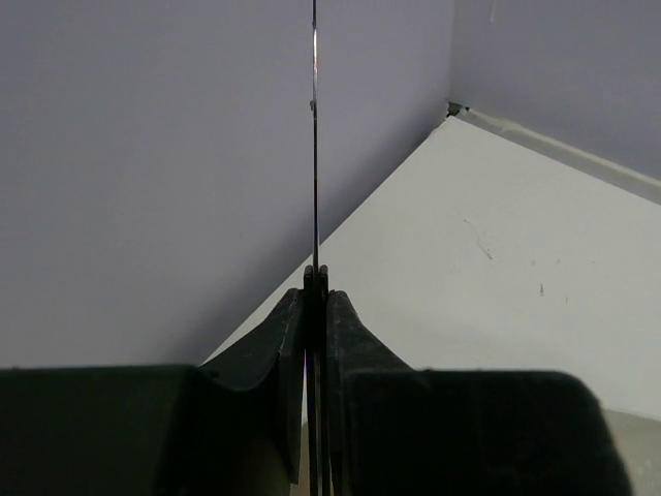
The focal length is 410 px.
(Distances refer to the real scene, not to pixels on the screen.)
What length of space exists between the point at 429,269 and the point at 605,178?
0.19m

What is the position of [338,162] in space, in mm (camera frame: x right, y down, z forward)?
(5, -87, 386)

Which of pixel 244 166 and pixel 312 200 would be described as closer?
pixel 244 166

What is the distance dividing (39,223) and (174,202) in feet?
0.26

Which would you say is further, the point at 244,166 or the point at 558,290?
the point at 558,290

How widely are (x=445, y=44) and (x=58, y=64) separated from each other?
356 mm

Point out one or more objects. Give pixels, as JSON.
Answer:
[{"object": "thin plastic utensil", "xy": [315, 156]}]

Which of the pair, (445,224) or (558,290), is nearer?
(558,290)

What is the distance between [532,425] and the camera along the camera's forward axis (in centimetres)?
3.0

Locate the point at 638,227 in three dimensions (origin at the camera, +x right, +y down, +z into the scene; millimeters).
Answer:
(262, -22, 342)

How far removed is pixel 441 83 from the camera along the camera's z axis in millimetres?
448

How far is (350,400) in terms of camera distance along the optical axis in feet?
0.10

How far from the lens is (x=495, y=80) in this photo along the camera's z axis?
0.41 meters

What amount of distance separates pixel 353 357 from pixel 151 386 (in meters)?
0.05

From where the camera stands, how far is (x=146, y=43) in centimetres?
20.6

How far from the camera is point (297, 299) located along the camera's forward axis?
0.13 metres

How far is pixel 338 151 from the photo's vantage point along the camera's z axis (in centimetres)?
37.6

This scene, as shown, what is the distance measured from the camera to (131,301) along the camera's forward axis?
0.954ft
